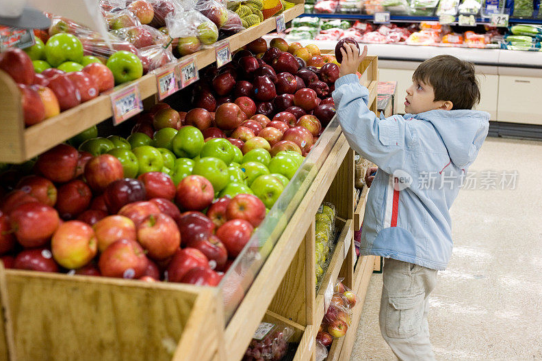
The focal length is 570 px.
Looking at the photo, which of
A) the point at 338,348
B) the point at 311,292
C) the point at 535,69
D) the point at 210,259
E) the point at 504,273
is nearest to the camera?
the point at 210,259

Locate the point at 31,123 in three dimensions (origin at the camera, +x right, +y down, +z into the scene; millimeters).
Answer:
(-439, -105, 1035)

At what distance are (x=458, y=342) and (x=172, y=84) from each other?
6.54 ft

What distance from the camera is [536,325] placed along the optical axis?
288 centimetres

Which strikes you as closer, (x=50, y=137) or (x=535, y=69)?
(x=50, y=137)

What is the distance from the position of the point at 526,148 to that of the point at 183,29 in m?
4.41

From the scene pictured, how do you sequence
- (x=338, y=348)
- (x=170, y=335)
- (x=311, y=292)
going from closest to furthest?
1. (x=170, y=335)
2. (x=311, y=292)
3. (x=338, y=348)

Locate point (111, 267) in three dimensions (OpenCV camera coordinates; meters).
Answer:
(-0.31, 0.17, 1.10)

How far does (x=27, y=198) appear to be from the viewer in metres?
1.22

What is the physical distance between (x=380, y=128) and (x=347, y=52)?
1.05ft

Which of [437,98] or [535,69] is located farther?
[535,69]

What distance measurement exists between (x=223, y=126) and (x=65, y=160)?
92 centimetres

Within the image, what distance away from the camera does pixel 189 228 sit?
1.30m

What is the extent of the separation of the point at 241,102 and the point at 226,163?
0.61 m

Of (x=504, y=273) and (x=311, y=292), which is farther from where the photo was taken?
(x=504, y=273)

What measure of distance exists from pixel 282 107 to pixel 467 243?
74.4 inches

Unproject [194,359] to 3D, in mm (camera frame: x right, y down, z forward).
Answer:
(-124, 290, 912)

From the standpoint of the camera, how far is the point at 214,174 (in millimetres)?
1599

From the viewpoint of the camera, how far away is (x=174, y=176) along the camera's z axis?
1673mm

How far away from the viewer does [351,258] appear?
2.78 m

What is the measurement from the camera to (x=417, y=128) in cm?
206

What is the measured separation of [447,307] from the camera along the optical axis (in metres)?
3.07

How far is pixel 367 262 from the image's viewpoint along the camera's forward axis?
322 cm
